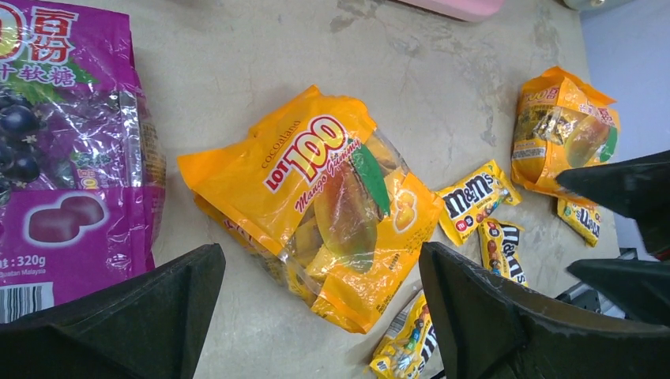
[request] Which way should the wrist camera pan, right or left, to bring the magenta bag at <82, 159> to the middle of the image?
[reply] left
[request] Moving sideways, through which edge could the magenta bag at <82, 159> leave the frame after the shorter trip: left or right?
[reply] left
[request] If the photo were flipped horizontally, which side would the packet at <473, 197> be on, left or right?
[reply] left
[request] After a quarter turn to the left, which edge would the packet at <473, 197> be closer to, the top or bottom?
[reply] top
